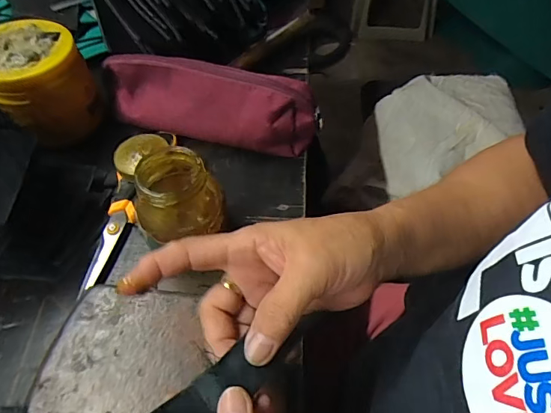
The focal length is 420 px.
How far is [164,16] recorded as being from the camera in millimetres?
445

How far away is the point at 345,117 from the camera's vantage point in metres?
1.542

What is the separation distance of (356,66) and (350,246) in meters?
1.544

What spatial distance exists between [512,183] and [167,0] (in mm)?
371

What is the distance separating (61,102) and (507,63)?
1676 millimetres

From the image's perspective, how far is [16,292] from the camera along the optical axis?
0.352m

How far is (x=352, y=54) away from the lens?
5.483ft

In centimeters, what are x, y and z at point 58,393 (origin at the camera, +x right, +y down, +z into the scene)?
(-14.5, 12.5, 28.4)

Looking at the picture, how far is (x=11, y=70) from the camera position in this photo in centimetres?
38.0

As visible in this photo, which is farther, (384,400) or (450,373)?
(384,400)

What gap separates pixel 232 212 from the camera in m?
0.402

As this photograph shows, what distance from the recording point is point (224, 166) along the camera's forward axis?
0.429 metres

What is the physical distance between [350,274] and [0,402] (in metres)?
0.266

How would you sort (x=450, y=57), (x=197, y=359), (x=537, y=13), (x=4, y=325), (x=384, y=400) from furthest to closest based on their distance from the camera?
(x=450, y=57) > (x=537, y=13) > (x=4, y=325) > (x=197, y=359) > (x=384, y=400)

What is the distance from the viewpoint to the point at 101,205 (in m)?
0.389

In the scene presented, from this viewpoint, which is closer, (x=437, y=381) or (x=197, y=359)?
(x=437, y=381)

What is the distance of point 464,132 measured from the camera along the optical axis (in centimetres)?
68.8

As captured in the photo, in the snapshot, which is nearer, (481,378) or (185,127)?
(481,378)

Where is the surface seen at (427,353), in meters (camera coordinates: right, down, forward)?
(0.090, 0.087, 0.252)

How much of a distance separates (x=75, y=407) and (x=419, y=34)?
174.0cm

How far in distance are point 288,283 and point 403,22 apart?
183.5 centimetres

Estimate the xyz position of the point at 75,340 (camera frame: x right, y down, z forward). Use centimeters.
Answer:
(-14.4, 9.7, 30.6)

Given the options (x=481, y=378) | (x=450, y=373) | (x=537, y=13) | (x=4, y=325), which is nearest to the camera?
(x=481, y=378)
